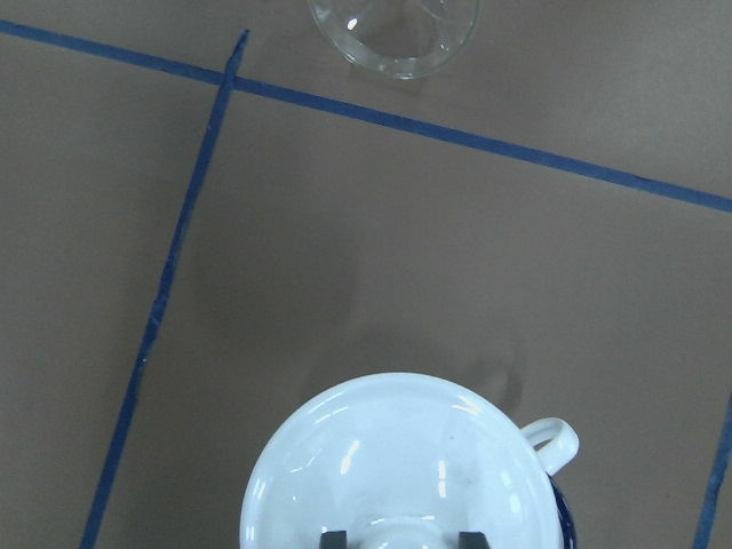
[INFO] point (x=341, y=373) camera distance: 14 in
[INFO] point (x=579, y=488) camera distance: 14 in
[INFO] point (x=156, y=170) camera distance: 15 in
[INFO] point (x=588, y=383) camera distance: 14 in
[INFO] point (x=524, y=45) camera distance: 15 in
[INFO] point (x=611, y=105) camera distance: 15 in
